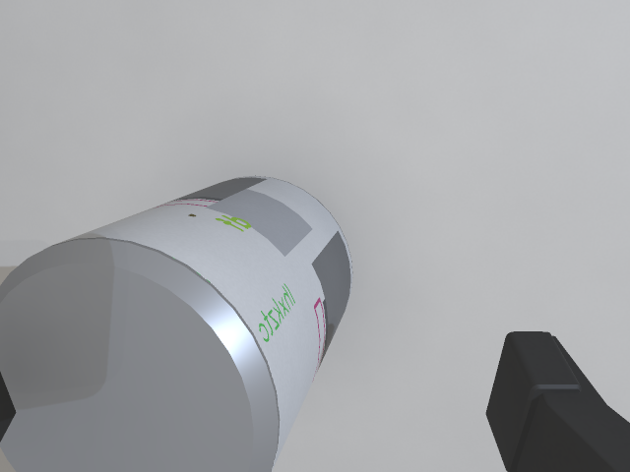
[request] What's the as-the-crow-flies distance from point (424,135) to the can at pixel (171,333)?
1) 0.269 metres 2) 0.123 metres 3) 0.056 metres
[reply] 2
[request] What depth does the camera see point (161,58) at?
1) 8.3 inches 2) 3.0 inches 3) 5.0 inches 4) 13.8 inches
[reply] 1
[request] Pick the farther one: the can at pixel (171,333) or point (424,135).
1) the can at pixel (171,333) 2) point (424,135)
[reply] 2
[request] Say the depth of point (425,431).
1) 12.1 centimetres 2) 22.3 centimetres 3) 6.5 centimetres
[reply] 2
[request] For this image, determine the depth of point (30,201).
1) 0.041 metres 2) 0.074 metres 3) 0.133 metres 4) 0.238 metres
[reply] 4
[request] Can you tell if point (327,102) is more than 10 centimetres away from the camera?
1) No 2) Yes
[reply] 2
